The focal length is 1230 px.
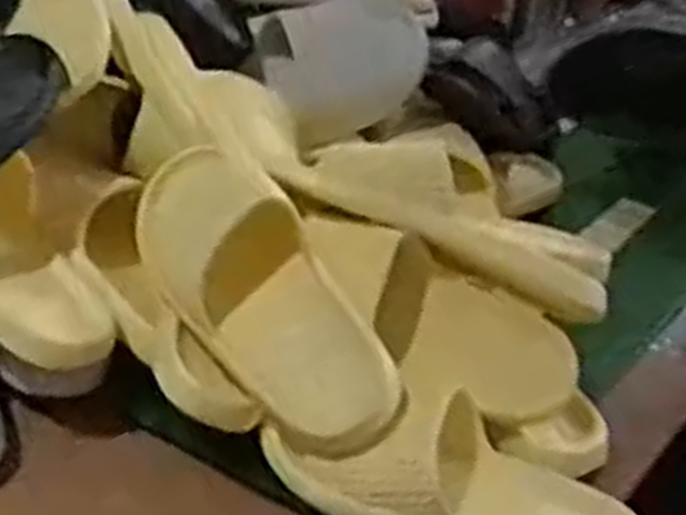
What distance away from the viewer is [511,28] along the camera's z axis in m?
2.06

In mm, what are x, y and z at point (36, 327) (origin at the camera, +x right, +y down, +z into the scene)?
(-210, 48, 833)

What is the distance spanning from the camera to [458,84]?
119.1cm

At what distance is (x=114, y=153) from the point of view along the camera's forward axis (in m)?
1.04

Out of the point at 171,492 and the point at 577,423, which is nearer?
the point at 171,492

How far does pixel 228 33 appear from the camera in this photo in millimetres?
1088

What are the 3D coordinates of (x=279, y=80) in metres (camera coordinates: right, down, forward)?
(-0.058, -0.161, 1.120)

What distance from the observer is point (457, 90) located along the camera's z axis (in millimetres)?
1192

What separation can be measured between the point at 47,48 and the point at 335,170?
0.23m

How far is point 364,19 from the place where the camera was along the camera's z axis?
109.9 cm

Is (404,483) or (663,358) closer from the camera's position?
(404,483)

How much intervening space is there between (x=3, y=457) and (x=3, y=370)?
8.6 cm

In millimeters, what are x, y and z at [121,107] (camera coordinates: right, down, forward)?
(-188, -127, 1033)

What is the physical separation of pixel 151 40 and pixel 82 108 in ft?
0.40

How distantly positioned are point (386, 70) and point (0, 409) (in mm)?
479

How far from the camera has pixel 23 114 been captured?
885 millimetres

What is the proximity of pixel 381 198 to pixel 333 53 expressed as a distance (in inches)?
10.09

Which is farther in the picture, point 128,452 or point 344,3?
point 344,3

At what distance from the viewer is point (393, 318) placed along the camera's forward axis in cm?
90.9

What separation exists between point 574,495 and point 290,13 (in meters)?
0.49

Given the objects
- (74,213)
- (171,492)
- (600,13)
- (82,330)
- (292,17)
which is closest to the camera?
(171,492)

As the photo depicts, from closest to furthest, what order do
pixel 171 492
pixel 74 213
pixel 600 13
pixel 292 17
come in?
pixel 171 492 < pixel 74 213 < pixel 292 17 < pixel 600 13

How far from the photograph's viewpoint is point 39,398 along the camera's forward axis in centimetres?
87.6
